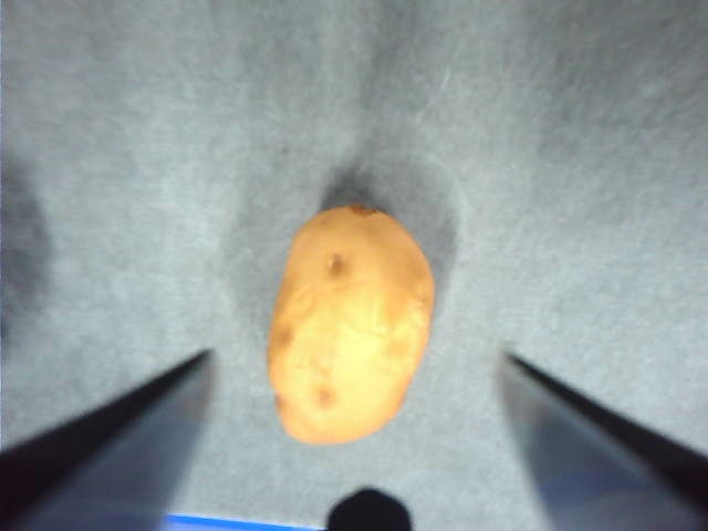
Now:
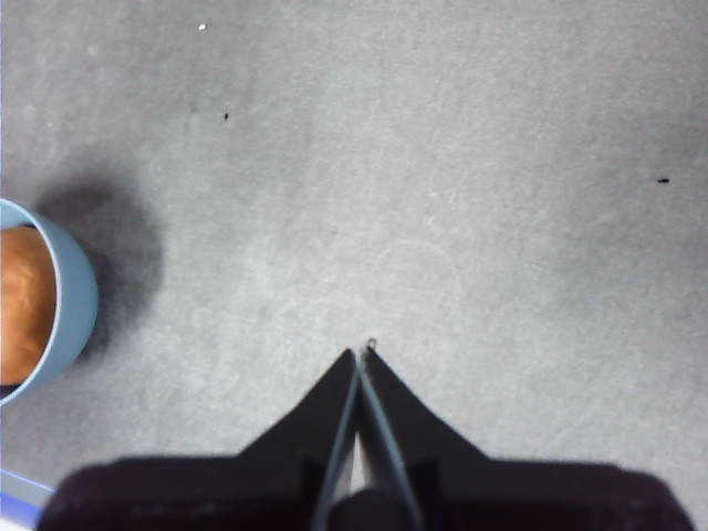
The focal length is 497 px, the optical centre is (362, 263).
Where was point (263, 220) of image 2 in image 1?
[177, 143]
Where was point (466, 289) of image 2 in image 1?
[473, 206]
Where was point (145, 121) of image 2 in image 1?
out of view
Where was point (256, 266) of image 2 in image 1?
[183, 209]
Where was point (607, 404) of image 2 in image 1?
[640, 314]
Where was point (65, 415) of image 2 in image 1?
out of view
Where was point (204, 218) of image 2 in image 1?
[84, 150]
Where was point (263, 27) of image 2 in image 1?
out of view
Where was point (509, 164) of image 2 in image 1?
[524, 21]
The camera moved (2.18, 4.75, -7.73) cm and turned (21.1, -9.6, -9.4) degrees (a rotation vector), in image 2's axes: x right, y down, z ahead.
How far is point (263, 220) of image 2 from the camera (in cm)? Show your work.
In image 1: (177, 143)
Lens distortion: small
With the camera's turn undone = (177, 143) rotated by (-21.1, 9.6, 9.4) degrees = (277, 309)
Shift in y = 309 - 220 = 89 px
Pixels from centre = 309 - 263 = 46 px
Depth = (focal length * move down - pixels from centre * move ahead) / shift = (497 * 4.75 - 46 * (-7.73)) / 89 = (2360.75 - (-355.58)) / 89 = 2716.33 / 89 = 30.5 cm
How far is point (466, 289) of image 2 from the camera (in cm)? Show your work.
In image 1: (473, 206)
Lens distortion: small
With the camera's turn undone = (473, 206) rotated by (-21.1, 9.6, 9.4) degrees = (564, 422)
Shift in y = 422 - 289 = 133 px
Pixels from centre = 422 - 263 = 159 px
Depth = (focal length * move down - pixels from centre * move ahead) / shift = (497 * 4.75 - 159 * (-7.73)) / 133 = (2360.75 - (-1229.07)) / 133 = 3589.82 / 133 = 27.0 cm
